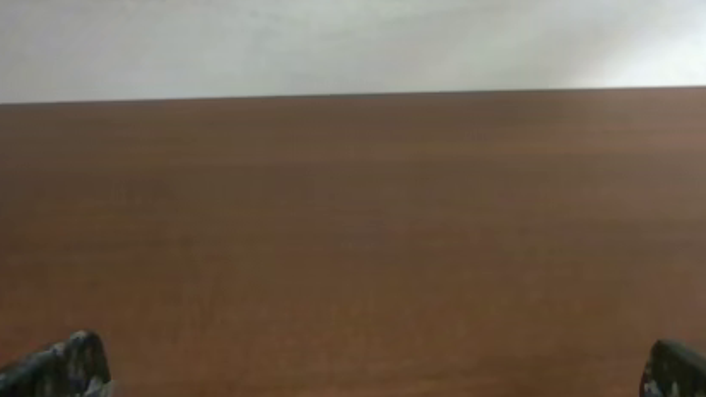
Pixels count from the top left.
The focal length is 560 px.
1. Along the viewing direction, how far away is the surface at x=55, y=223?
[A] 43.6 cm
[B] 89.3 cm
A
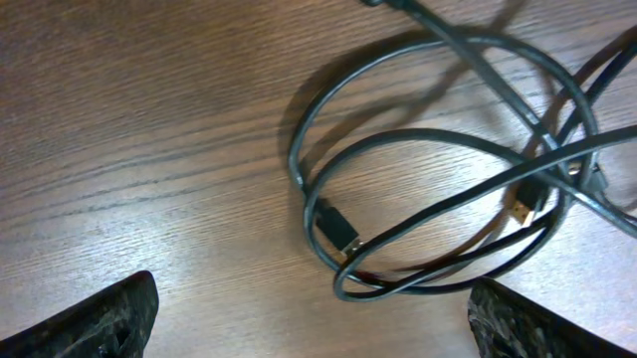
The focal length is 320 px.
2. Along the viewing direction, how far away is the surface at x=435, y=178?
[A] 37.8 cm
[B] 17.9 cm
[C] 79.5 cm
B
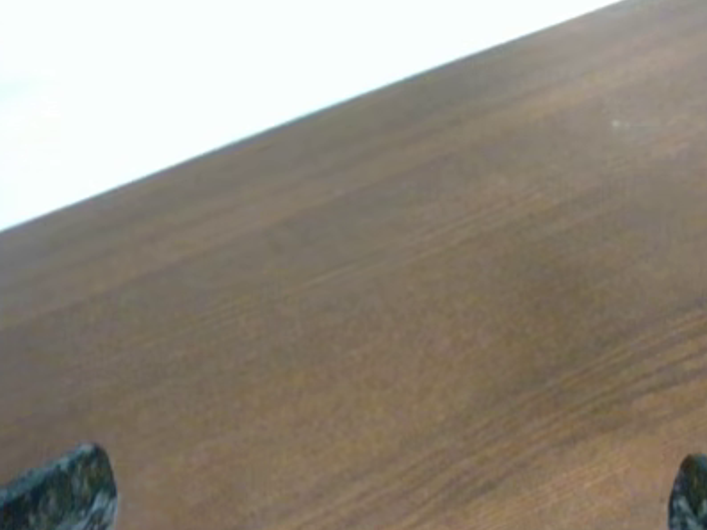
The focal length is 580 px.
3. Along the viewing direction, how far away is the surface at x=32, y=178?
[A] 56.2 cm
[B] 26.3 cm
A
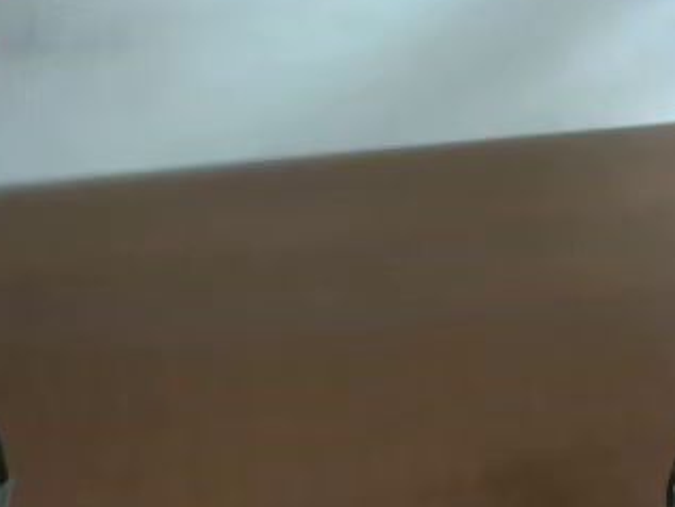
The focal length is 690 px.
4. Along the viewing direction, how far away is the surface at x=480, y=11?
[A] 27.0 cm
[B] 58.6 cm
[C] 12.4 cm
B
